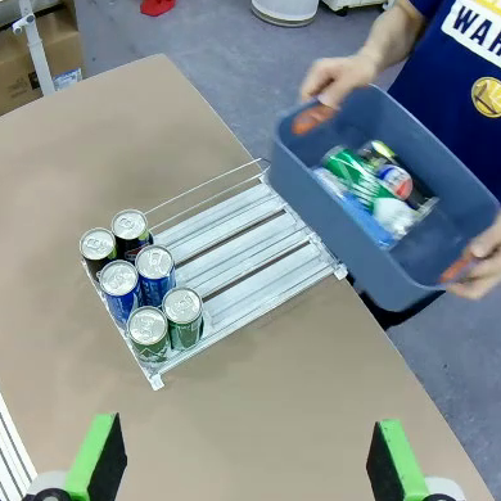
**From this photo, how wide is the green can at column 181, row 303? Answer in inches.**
roughly 1.7 in

